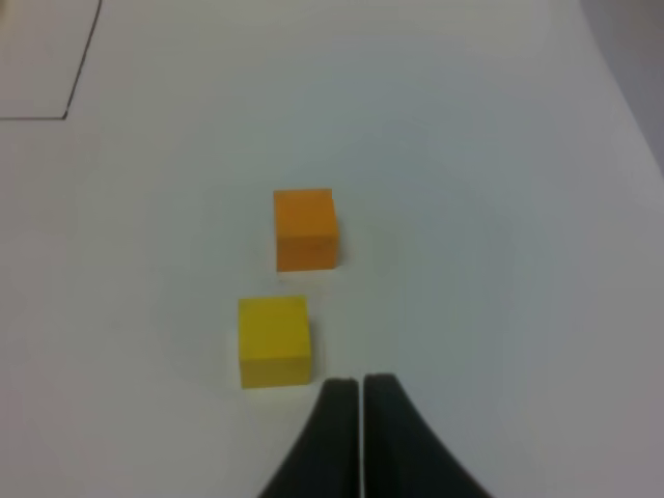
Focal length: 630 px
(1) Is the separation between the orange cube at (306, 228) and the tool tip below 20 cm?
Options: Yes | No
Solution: No
